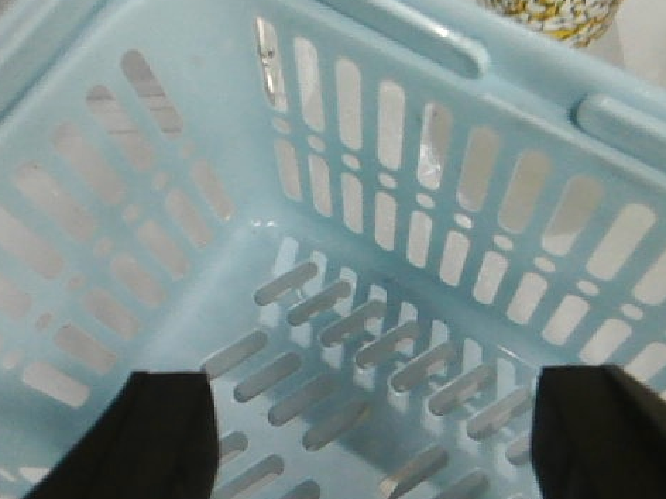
Work out how far pixel (521, 360) is from the camera's viewpoint. Report lengths in m. Round it.
0.35 meters

Looking at this photo, what's the depth of pixel (656, 31), in m? Round it.
0.44 meters

Which is farther from the spot the photo was taken from, pixel (404, 451) or pixel (239, 41)?
Pixel (404, 451)

Is pixel (4, 241) located more distant from the camera compared to pixel (194, 312)? Reply YES or NO.
NO

